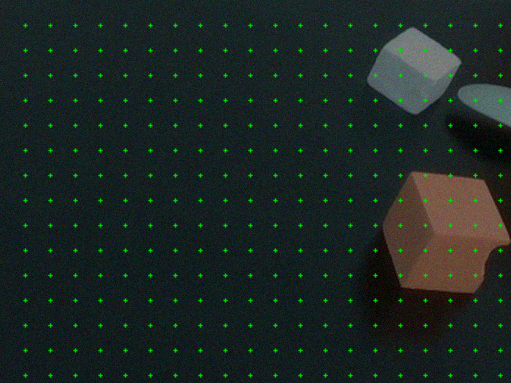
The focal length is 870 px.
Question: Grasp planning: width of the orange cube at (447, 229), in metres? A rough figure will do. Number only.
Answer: 0.06

